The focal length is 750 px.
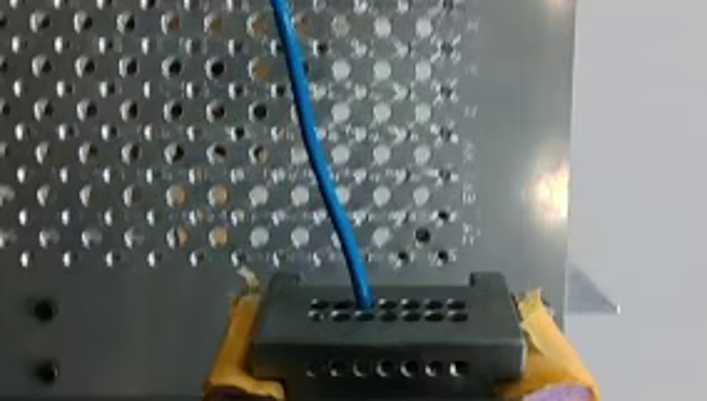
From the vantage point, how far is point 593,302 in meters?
0.39

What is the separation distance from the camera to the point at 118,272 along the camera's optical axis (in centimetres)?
36.6

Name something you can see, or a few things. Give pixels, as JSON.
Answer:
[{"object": "blue cable", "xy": [309, 108]}]

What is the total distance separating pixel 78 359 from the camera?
370 mm

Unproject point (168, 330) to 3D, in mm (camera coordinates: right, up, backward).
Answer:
(-91, -63, -369)

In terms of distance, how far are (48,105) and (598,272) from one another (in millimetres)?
287

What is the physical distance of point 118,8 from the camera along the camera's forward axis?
35.6 cm

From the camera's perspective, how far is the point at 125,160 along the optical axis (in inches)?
14.28

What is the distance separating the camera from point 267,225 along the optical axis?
0.36 m

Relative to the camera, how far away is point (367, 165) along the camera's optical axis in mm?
363

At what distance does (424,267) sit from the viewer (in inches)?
14.47

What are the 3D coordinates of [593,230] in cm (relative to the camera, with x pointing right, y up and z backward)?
(12.5, -1.6, -38.8)

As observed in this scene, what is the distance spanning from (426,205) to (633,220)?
0.11 meters

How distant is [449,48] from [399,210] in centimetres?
8.1

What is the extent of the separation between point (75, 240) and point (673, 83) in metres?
0.31
